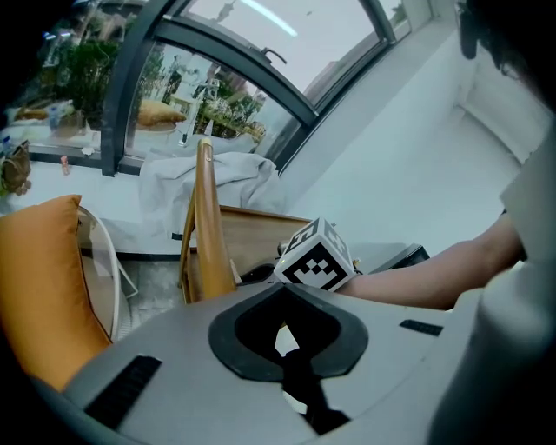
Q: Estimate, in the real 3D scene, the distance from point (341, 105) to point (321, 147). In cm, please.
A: 27.5 centimeters
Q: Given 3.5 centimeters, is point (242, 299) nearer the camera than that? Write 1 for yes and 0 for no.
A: 0
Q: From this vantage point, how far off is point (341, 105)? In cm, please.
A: 53.1 centimeters
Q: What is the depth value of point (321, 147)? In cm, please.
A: 62.5 centimeters
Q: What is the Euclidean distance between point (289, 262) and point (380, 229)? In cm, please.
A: 148.5 centimeters
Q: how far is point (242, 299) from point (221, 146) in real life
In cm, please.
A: 88.0 centimeters
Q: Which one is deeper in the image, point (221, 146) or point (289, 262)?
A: Point (221, 146)
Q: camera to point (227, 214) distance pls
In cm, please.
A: 31.3 centimeters
